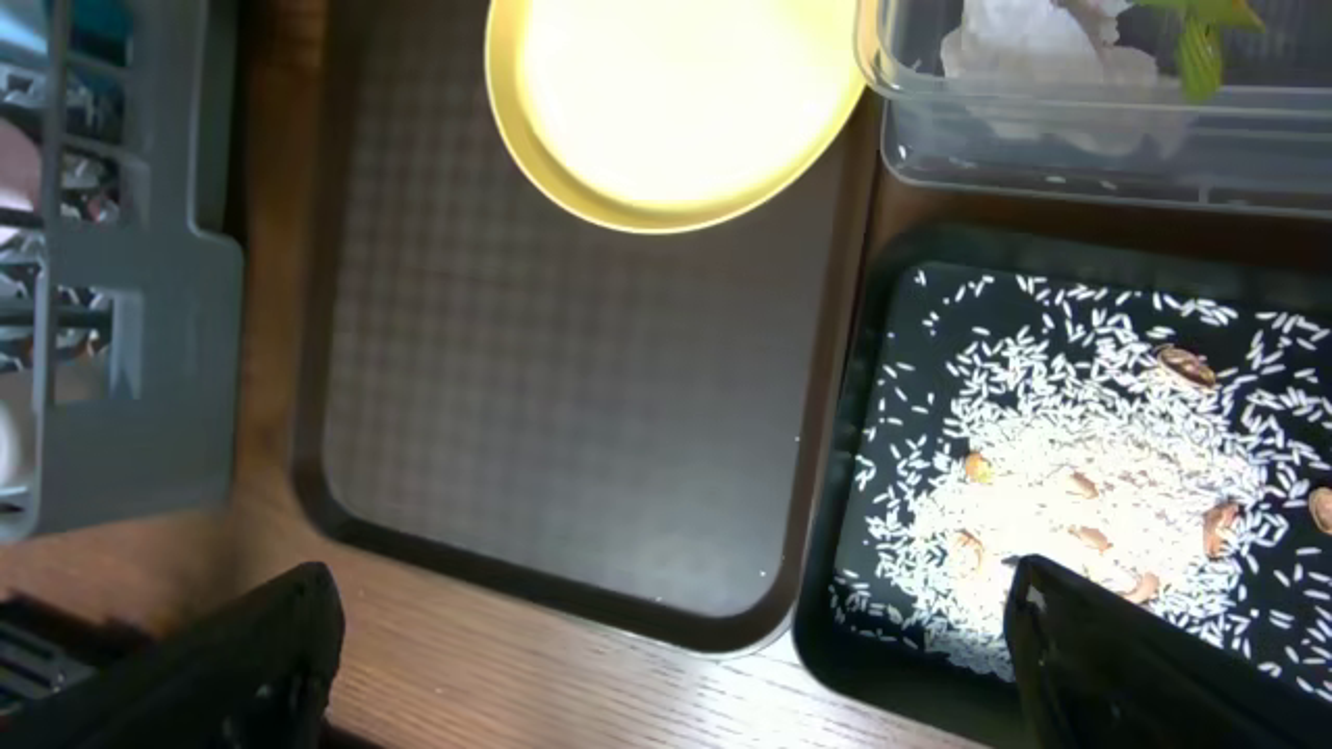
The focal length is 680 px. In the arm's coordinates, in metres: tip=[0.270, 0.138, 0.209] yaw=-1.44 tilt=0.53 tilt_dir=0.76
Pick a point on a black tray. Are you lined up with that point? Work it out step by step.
Black tray: pixel (567, 398)
Spot straight below the gripper: (820, 453)
Error right in the picture: about -0.125 m
Error up in the picture: about 0.021 m
Picture right, in the arm's axes = (cos(yaw), sin(yaw)) = (cos(-1.44), sin(-1.44)) = (0.130, -0.991)
Picture up, in the arm's axes = (-sin(yaw), cos(yaw)) = (0.991, 0.130)
Move = error right * picture right + error up * picture up = -0.125 * (0.130, -0.991) + 0.021 * (0.991, 0.130) = (0.005, 0.127) m
Target = tip + move = (0.270, 0.138) + (0.005, 0.127) = (0.275, 0.265) m
Distance to move = sqrt(0.005^2 + 0.127^2) = 0.127 m
Lined up (within 0.02 m)? 0.127 >= 0.02, so no
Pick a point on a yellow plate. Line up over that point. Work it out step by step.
Yellow plate: pixel (673, 102)
Spot straight below the gripper: (820, 453)
Error right in the picture: about -0.069 m
Error up in the picture: about 0.160 m
Picture right, in the arm's axes = (cos(yaw), sin(yaw)) = (cos(-1.44), sin(-1.44)) = (0.130, -0.991)
Picture up, in the arm's axes = (-sin(yaw), cos(yaw)) = (0.991, 0.130)
Move = error right * picture right + error up * picture up = -0.069 * (0.130, -0.991) + 0.160 * (0.991, 0.130) = (0.150, 0.089) m
Target = tip + move = (0.270, 0.138) + (0.150, 0.089) = (0.420, 0.227) m
Distance to move = sqrt(0.150^2 + 0.089^2) = 0.174 m
Lined up already (within 0.02 m)? 0.174 >= 0.02, so no
